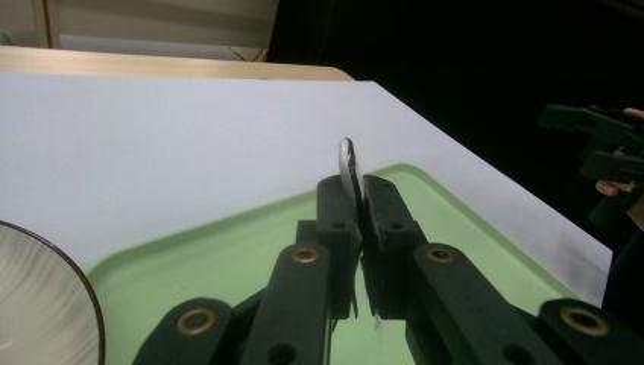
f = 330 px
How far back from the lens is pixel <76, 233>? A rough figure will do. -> 8 inches.
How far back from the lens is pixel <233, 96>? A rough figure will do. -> 16 inches.
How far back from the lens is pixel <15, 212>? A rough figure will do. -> 8 inches.
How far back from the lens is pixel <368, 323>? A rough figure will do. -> 9 inches.
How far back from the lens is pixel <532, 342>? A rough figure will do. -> 2 inches.
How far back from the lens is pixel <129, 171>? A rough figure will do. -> 10 inches.
